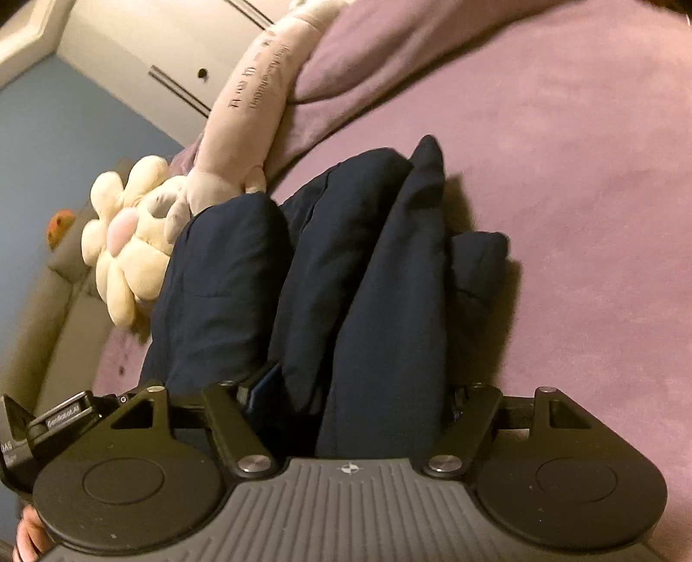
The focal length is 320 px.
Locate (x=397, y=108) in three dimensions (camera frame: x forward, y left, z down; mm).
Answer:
(406, -71, -267)

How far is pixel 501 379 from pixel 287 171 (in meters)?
0.571

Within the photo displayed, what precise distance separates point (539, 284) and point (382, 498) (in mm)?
159

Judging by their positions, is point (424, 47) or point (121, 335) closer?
point (424, 47)

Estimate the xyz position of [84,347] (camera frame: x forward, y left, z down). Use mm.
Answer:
(1129, 1244, 255)

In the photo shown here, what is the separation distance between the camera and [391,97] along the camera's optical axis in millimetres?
441

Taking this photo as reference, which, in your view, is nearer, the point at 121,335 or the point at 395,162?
the point at 395,162

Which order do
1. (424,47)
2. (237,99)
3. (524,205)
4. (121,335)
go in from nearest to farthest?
(524,205) < (424,47) < (237,99) < (121,335)

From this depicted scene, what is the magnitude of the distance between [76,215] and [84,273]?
393 millimetres

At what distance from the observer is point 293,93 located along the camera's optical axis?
1.718 ft

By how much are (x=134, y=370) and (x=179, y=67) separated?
2111 millimetres

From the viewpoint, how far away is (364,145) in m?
0.415

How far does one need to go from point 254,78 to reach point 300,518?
65.2 centimetres

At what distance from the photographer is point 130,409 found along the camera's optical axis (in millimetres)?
70

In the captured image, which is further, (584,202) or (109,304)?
(109,304)

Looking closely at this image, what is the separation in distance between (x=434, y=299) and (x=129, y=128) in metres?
2.772

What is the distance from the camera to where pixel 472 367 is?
0.161 m

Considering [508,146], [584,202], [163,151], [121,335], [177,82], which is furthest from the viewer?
[163,151]

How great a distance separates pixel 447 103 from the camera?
1.058 feet

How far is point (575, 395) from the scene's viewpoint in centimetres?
12.0

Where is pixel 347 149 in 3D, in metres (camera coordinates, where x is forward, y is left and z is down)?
(0.451, 0.001, -0.216)

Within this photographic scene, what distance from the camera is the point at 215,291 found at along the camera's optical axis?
0.177 m

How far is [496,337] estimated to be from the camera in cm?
16.6
